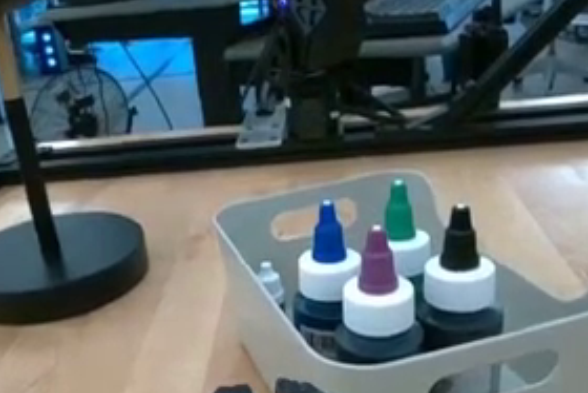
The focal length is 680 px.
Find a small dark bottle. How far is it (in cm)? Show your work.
Location: (379, 335)
Edges: (345, 296), (414, 296)
Size in the image = 414 − 345 = 69 px
Real size ≈ 2.6 cm
Depth = focal length × real size ÷ size in the image = 680 × 2.6 ÷ 69 = 25.6 cm
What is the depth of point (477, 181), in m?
0.62
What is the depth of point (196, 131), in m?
0.87
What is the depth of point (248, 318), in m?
0.37
